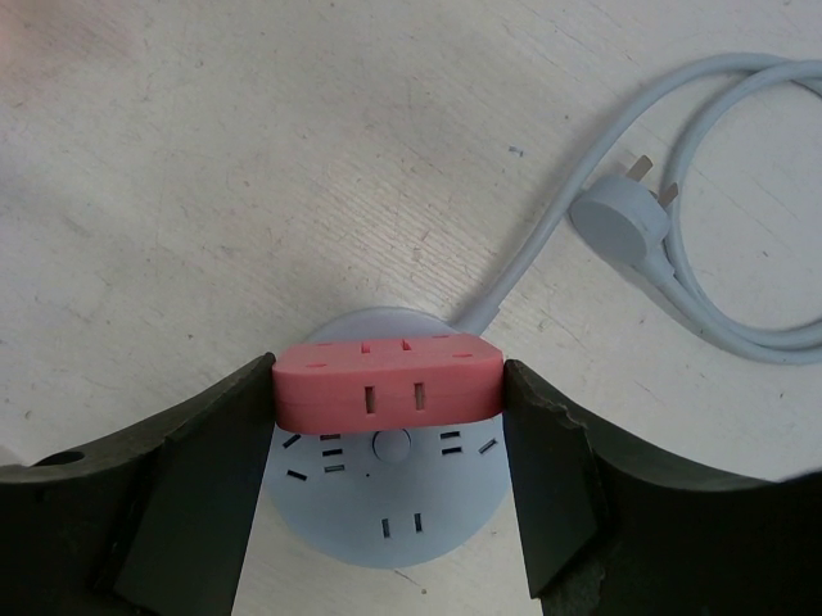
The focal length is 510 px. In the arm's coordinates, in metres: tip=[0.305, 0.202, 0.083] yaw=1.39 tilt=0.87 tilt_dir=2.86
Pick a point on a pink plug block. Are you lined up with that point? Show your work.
Pink plug block: pixel (385, 381)
Spot straight below the gripper: (390, 371)
Error right in the picture ≈ -0.002 m
Error up in the picture ≈ 0.001 m
Picture right, in the arm's axes = (cos(yaw), sin(yaw)) = (cos(1.39), sin(1.39)) = (0.180, 0.984)
Picture up, in the arm's axes = (-sin(yaw), cos(yaw)) = (-0.984, 0.180)
Move = error right × picture right + error up × picture up = -0.002 × (0.180, 0.984) + 0.001 × (-0.984, 0.180) = (-0.001, -0.002) m
Target = tip + move = (0.305, 0.202) + (-0.001, -0.002) = (0.304, 0.200) m
Length of the move = √((-0.001)² + (-0.002)²) = 0.002 m
Lined up (within 0.02 m)? 0.002 < 0.02, so yes
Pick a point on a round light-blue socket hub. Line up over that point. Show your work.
Round light-blue socket hub: pixel (385, 501)
Spot straight below the gripper: (390, 371)
Error right in the picture ≈ 0.002 m
Error up in the picture ≈ -0.055 m
Picture right, in the arm's axes = (cos(yaw), sin(yaw)) = (cos(1.39), sin(1.39)) = (0.180, 0.984)
Picture up, in the arm's axes = (-sin(yaw), cos(yaw)) = (-0.984, 0.180)
Move = error right × picture right + error up × picture up = 0.002 × (0.180, 0.984) + (-0.055) × (-0.984, 0.180) = (0.054, -0.008) m
Target = tip + move = (0.305, 0.202) + (0.054, -0.008) = (0.359, 0.194) m
Length of the move = √(0.054² + (-0.008)²) = 0.055 m
Already lined up (within 0.02 m)? 0.055 ≥ 0.02, so no
